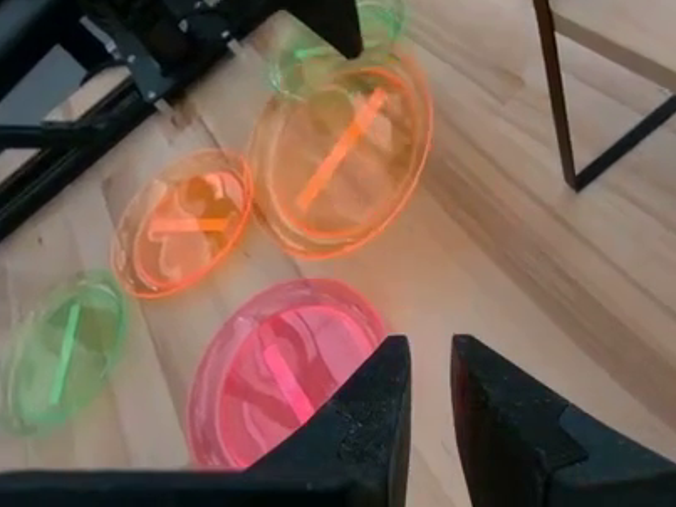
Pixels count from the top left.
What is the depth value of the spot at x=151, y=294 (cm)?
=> 49.3
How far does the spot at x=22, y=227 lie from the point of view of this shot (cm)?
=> 66.0
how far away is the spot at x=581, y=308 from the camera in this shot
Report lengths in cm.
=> 31.2
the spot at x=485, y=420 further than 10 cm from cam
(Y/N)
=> N
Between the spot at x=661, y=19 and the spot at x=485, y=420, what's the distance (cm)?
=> 20.5
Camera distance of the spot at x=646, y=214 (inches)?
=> 12.6
